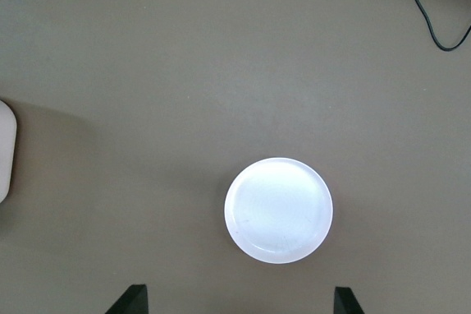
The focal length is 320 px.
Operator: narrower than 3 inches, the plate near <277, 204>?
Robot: No.
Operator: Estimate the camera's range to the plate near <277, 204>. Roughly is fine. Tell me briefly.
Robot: 22 inches, roughly.
